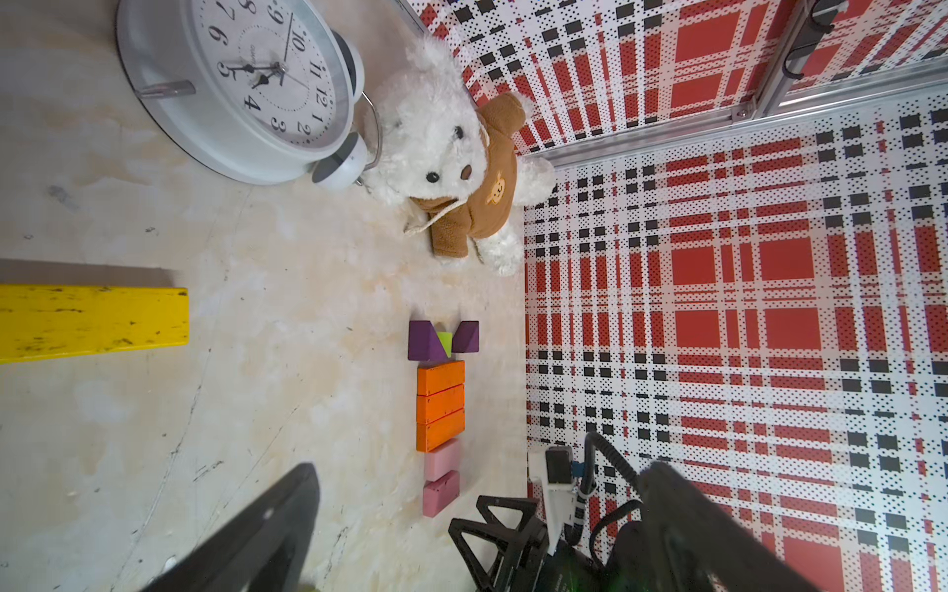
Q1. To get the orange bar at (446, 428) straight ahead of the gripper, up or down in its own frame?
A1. down

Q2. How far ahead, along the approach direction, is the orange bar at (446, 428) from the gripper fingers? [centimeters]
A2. 23.1 cm

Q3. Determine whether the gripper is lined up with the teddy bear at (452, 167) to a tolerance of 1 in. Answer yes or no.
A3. no

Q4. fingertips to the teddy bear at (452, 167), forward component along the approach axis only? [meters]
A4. 0.264 m

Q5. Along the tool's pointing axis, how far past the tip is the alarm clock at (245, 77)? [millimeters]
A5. 152 mm

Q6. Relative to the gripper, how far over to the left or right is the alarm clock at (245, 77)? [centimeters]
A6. left 12.9 cm

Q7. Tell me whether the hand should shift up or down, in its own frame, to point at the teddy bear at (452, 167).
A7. up

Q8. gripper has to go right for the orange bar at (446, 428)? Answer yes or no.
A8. no

